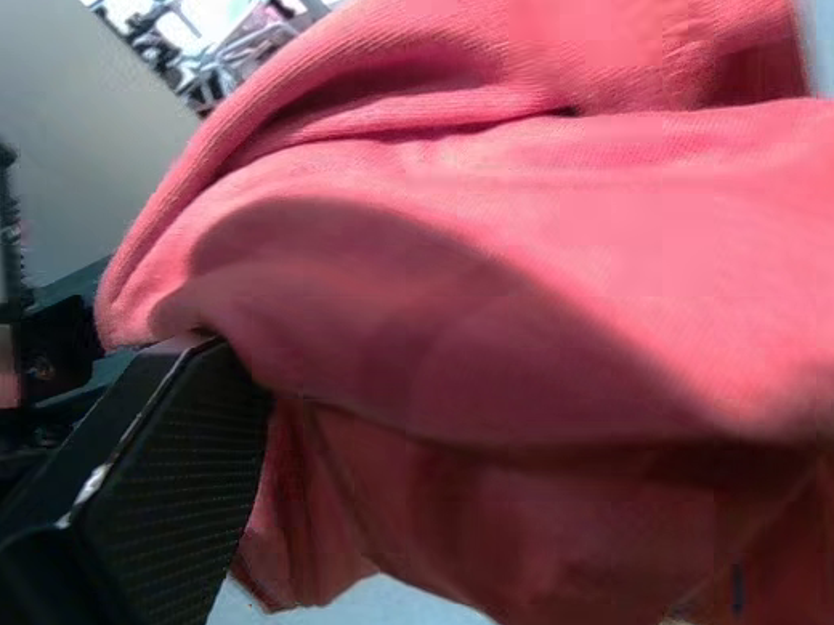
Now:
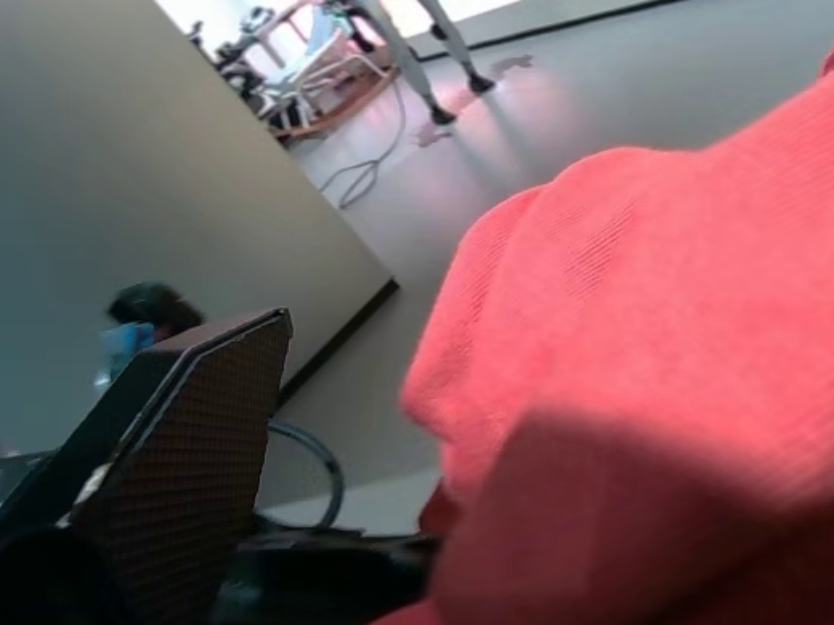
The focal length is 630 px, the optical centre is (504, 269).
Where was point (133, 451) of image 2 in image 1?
on the gripper
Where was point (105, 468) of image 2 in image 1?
on the gripper
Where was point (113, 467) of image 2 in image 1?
on the gripper
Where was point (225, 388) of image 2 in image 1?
on the gripper
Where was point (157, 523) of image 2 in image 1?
on the gripper
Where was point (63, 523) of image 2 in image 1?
on the gripper
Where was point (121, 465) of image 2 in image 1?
on the gripper
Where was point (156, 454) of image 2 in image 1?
on the gripper
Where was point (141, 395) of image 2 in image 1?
on the gripper
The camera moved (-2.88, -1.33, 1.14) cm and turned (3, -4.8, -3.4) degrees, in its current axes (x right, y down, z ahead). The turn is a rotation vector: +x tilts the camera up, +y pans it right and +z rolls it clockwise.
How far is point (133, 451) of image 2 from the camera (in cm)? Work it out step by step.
Match in image 1: it moves with the camera, so can't triangulate
Depth by eye ~ 6.6 cm
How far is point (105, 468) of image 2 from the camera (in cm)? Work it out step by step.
Match in image 1: it moves with the camera, so can't triangulate
Depth by eye ~ 6.3 cm
